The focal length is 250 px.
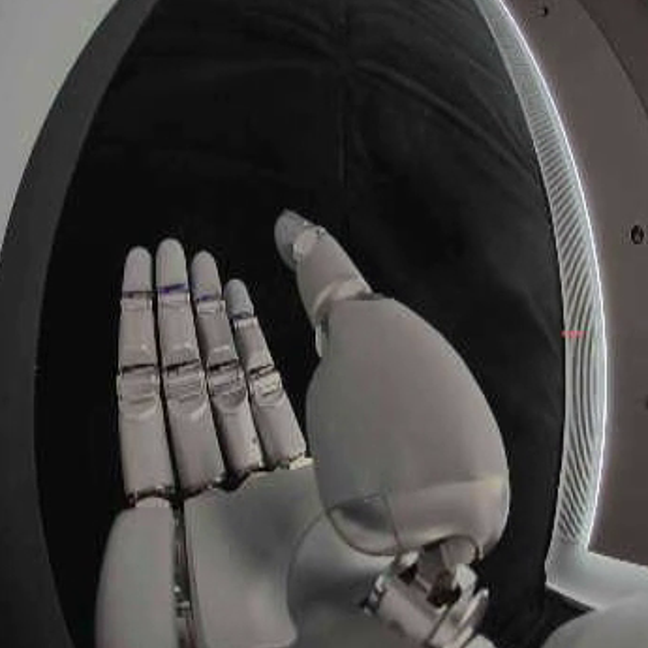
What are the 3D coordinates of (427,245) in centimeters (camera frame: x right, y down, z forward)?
(33.0, -20.0, 75.4)

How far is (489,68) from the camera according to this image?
110.4 cm

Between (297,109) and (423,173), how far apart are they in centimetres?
45.2

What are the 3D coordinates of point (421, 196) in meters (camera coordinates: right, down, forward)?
(0.327, -0.337, 0.764)

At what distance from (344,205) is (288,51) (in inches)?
17.63

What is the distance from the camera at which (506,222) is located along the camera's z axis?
901 mm

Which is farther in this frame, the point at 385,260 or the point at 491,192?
the point at 491,192

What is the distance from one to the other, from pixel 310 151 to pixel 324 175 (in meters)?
0.07

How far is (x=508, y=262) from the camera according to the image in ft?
2.88

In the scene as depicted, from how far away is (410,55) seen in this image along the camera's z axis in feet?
2.71

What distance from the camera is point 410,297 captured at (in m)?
0.71

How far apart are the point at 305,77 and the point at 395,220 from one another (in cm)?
45.0

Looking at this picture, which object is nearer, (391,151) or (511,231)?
(391,151)

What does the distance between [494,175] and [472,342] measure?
0.68 m

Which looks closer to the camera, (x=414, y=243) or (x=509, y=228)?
(x=414, y=243)

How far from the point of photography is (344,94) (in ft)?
2.26

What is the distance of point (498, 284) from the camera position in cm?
84.4

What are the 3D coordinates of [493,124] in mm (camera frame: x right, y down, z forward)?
(887, -816, 988)

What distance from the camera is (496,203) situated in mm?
894

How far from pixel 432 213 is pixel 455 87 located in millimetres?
677

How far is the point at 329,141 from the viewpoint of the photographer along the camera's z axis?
660 millimetres
